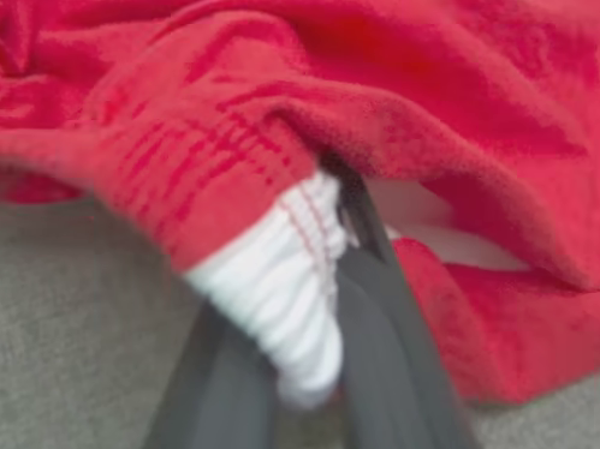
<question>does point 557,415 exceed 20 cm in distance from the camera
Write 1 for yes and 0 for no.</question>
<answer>0</answer>
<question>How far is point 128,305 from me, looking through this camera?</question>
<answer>14.0 cm</answer>
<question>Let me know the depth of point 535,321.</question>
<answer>14.3 cm</answer>
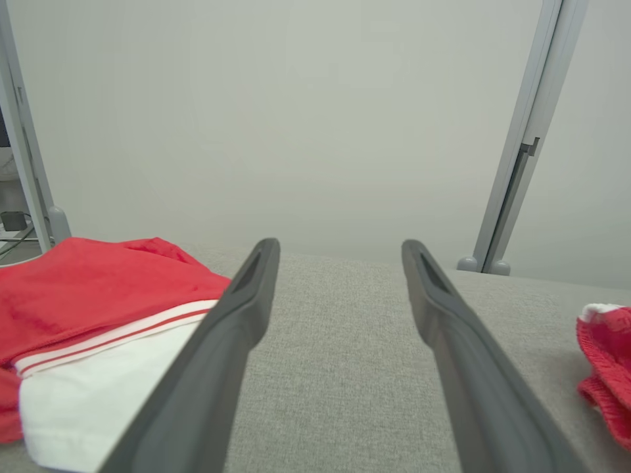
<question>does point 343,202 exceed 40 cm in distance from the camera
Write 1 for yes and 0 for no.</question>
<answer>1</answer>
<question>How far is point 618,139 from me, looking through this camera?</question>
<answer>51.6 cm</answer>
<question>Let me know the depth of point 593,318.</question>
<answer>21.7 cm</answer>
